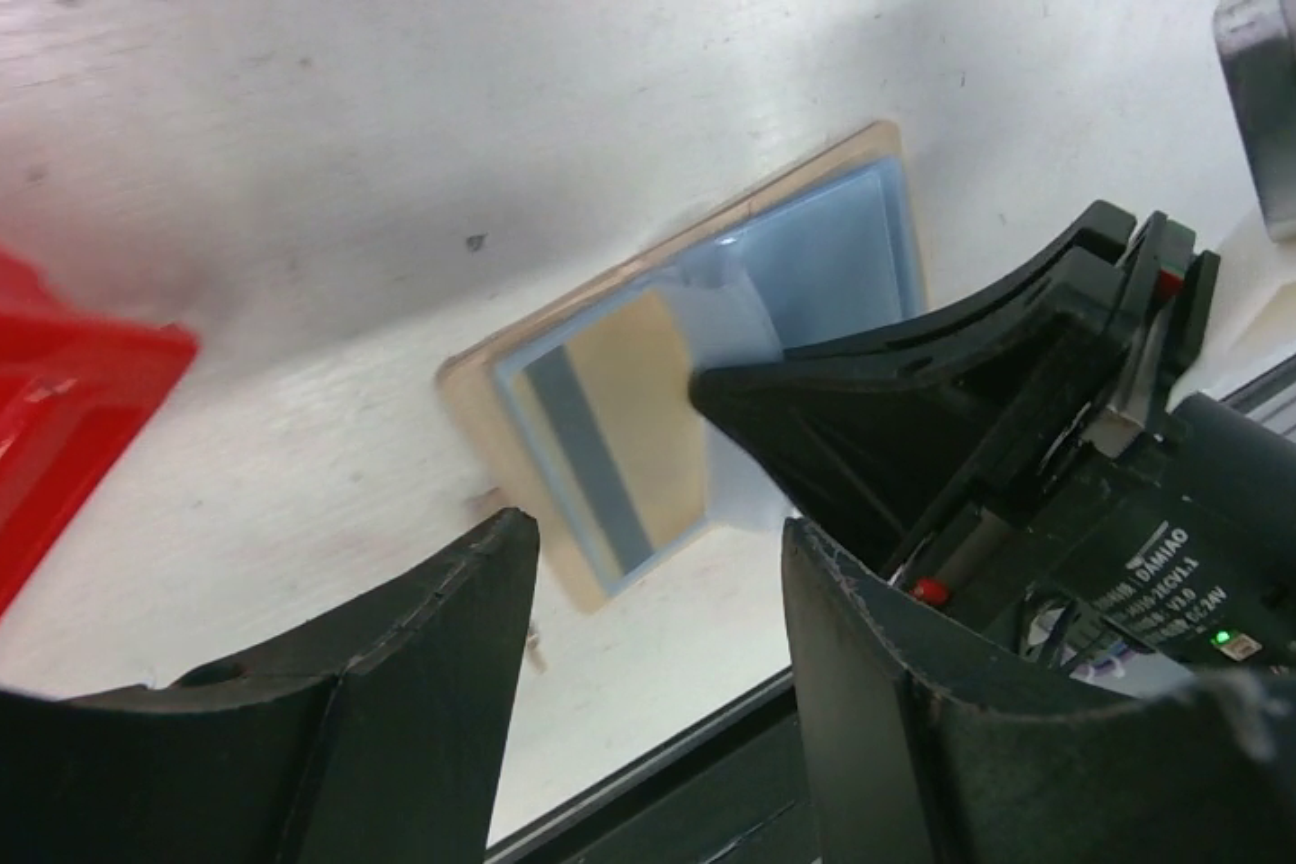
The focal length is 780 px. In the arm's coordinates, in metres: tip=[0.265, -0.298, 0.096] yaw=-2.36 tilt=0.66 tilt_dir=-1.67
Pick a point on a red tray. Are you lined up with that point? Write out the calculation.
Red tray: at (47, 377)
Where the gripper would land, going straight down: (506, 377)
Offset right in the image ≈ -0.088 m
Offset up in the image ≈ 0.038 m
Image right, in the arm's axes = (cos(yaw), sin(yaw)) = (cos(-2.36), sin(-2.36)) = (-0.710, -0.704)
Image up, in the arm's axes = (-sin(yaw), cos(yaw)) = (0.704, -0.710)
Move = offset right · image right + offset up · image up = -0.088 · (-0.710, -0.704) + 0.038 · (0.704, -0.710) = (0.089, 0.035) m
New position = tip + move = (0.265, -0.298) + (0.089, 0.035) = (0.354, -0.263) m
Distance to move = √(0.089² + 0.035²) = 0.096 m
Lined up (within 0.02 m)? 0.096 ≥ 0.02, so no
